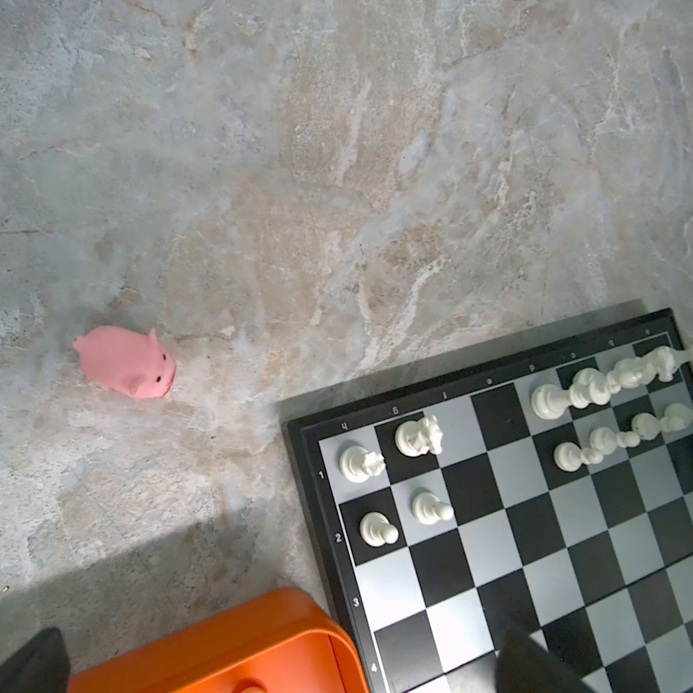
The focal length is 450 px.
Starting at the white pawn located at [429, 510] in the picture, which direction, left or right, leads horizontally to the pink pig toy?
left
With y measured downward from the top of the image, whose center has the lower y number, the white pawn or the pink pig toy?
the pink pig toy
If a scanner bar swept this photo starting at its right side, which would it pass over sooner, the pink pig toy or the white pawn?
the white pawn
